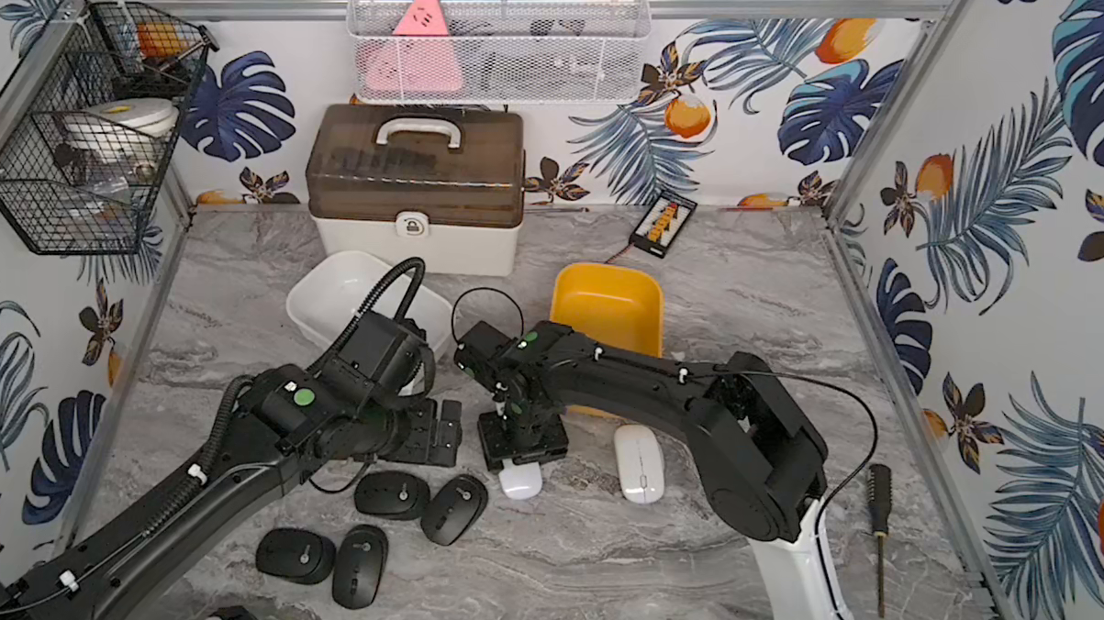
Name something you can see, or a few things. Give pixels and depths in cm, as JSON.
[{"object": "brown lid storage case", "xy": [418, 187], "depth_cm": 98.4}, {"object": "black wire basket", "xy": [74, 160], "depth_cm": 95.7}, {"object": "pink triangle card", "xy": [418, 59], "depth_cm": 88.5}, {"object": "small black phone", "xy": [664, 221], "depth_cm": 119.9}]
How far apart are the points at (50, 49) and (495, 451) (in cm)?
74.6
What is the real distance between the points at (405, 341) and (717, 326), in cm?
65.8
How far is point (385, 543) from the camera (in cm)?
85.3
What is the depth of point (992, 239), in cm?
89.2
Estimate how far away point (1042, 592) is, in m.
0.813
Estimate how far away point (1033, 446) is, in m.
0.824
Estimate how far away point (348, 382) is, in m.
0.584
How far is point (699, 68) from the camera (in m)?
1.049
